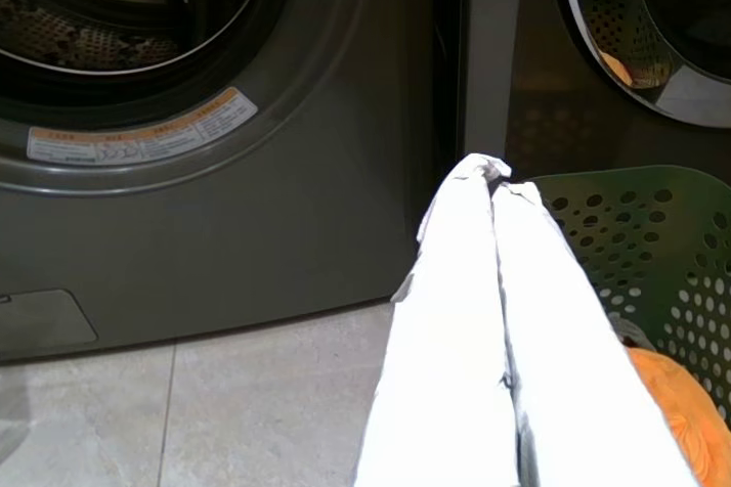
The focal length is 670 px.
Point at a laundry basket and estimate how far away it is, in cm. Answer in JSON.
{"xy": [676, 248], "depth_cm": 75.2}
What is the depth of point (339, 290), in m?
0.91
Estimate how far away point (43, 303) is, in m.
0.80
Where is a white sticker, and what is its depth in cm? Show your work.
Location: (170, 138)
Edge pixels: (28, 157), (256, 111)
Size in pixels = √((256 − 28)² + (157 − 111)²) = 233 px
Physical size ≈ 23.3 cm
Distance from the camera = focal length × physical size / size in pixels = 670 × 23.3 / 233 = 67.0 cm
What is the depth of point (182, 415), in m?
0.84
